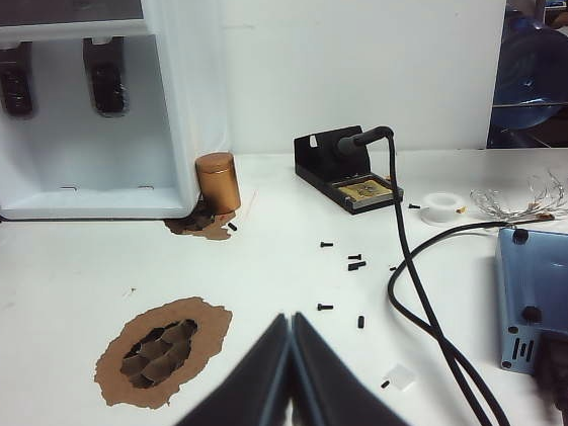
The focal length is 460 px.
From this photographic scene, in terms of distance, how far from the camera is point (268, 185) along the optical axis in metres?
0.643

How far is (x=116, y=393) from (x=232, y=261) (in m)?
0.179

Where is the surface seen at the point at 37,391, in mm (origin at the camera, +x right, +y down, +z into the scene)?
(-176, 128, 333)

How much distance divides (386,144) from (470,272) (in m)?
0.332

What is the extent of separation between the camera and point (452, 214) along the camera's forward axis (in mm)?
521

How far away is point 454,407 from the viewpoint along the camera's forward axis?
11.92 inches

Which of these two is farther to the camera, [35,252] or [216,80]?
[216,80]

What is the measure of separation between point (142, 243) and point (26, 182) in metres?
0.206

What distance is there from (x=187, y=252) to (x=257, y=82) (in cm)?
34.4

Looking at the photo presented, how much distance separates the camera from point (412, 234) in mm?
504

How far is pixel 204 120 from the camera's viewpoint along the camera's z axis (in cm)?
60.0

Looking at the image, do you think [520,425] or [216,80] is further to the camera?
[216,80]

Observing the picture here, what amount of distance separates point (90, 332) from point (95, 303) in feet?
0.134

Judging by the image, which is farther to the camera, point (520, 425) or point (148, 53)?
point (148, 53)

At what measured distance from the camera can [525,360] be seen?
317mm

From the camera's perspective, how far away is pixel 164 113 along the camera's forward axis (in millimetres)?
529

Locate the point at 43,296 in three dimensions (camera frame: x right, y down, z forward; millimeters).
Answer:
(-225, 79, 433)

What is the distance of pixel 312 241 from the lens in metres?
0.500

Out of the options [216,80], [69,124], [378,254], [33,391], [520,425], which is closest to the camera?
[520,425]

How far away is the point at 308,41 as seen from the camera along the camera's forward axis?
0.687 metres

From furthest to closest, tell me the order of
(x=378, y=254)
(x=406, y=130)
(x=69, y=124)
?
(x=406, y=130) > (x=69, y=124) > (x=378, y=254)

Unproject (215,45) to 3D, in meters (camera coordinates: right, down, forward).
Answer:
(-0.097, -0.237, 0.645)

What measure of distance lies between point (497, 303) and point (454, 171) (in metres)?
0.293
